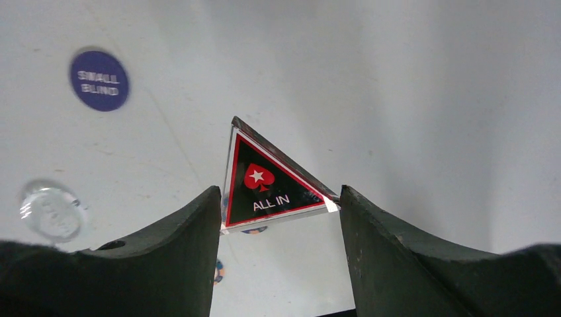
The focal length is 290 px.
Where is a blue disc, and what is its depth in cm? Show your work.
Location: (98, 74)
Edges: (99, 51), (99, 110)
Apparent size = 110 − 51 = 59 px
Real size ≈ 4.7 cm
Distance from the camera = focal length × real size ÷ apparent size = 290 × 4.7 ÷ 59 = 23.1 cm
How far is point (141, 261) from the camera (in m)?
0.06
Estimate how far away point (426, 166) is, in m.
0.24
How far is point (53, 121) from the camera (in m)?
0.24
